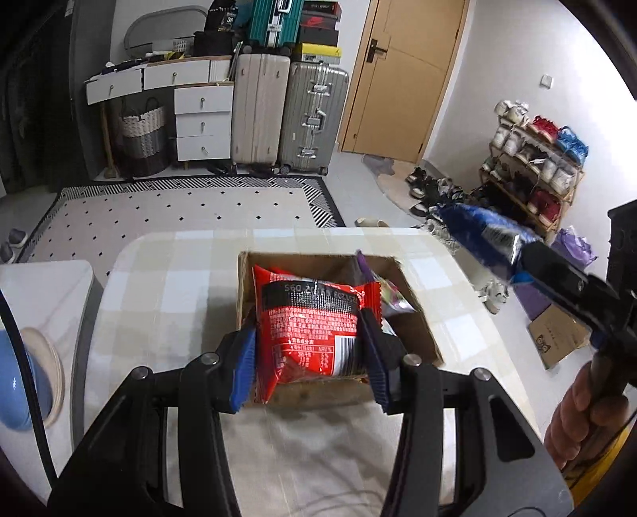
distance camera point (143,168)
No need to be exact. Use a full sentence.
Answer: Point (143,168) sits 1.49 meters from the camera.
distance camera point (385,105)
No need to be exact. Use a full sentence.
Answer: Point (385,105) sits 2.31 meters from the camera.
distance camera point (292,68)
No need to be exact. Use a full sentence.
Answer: Point (292,68) sits 1.33 meters from the camera.
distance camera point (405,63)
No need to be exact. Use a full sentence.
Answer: Point (405,63) sits 1.91 meters from the camera.
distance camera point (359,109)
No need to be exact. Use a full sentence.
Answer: Point (359,109) sits 2.32 meters from the camera.
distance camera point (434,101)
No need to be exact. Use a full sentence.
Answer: Point (434,101) sits 2.28 meters from the camera.
